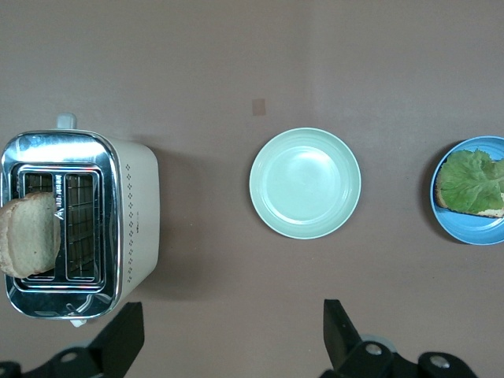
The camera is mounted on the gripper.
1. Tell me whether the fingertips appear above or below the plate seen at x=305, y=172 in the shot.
The fingertips appear below the plate seen at x=305, y=172 in the shot.
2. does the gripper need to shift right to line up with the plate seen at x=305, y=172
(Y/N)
Y
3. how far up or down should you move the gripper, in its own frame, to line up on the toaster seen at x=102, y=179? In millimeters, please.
Move the gripper 59 mm up.
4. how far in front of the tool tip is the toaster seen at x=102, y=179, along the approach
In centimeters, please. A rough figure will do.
Approximately 23 cm.
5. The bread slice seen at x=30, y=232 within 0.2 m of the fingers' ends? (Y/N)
N
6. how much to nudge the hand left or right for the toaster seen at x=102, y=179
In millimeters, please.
From here, 183 mm to the left.
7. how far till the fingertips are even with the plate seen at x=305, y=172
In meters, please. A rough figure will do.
The plate seen at x=305, y=172 is 0.40 m ahead.
